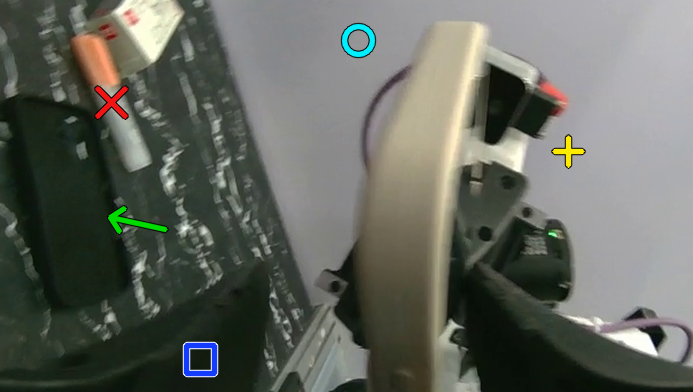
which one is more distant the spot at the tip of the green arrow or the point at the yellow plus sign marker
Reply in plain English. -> Given the spot at the tip of the green arrow and the point at the yellow plus sign marker, the farther one from the lens is the point at the yellow plus sign marker.
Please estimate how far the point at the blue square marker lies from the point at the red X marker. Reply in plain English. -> Going straight from the point at the blue square marker to the point at the red X marker covers 39.6 cm.
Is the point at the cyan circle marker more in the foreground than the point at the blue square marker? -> No
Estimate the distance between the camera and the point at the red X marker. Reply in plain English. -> The point at the red X marker appears at a camera distance of 43.2 cm.
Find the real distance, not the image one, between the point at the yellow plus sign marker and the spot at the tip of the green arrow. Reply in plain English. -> distance from the point at the yellow plus sign marker to the spot at the tip of the green arrow is roughly 58.0 cm
